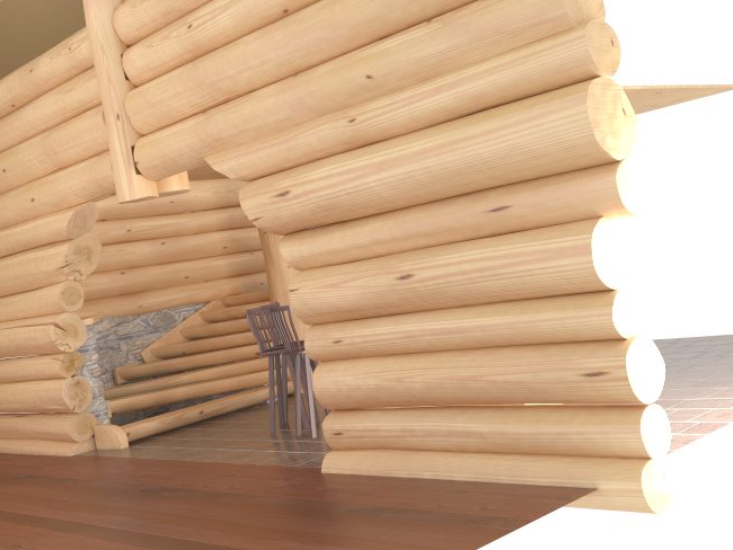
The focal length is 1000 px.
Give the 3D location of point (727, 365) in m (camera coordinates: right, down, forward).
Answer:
(3.52, 0.88, 9.86)

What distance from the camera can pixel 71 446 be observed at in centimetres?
1141

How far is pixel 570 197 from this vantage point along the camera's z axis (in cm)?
622

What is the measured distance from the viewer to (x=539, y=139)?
6.17 meters

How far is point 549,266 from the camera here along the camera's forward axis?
6.26 meters

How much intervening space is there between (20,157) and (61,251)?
1216mm

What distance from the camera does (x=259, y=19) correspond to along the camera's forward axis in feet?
26.9

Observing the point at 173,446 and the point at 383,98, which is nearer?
the point at 383,98

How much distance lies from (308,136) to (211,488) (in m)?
2.96

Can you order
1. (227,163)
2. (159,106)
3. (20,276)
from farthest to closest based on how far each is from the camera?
(20,276), (159,106), (227,163)

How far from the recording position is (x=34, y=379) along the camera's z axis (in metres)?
12.0

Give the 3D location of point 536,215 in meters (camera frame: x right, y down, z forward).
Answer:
(1.09, -0.38, 6.45)

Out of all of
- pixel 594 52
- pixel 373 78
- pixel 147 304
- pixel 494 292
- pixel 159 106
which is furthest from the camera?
pixel 147 304

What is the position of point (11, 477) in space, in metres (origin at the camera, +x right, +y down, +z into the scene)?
(-3.76, 2.15, 10.54)

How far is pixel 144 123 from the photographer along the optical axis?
9510 mm

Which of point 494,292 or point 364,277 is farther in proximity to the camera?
point 364,277

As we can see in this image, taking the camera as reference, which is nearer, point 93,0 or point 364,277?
point 364,277

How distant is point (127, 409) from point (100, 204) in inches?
112

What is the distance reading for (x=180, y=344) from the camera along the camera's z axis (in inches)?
536

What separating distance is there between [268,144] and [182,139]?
120 centimetres

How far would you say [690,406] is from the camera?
26.9 feet

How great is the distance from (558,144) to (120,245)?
8.63 m

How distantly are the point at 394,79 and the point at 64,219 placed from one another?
517 cm
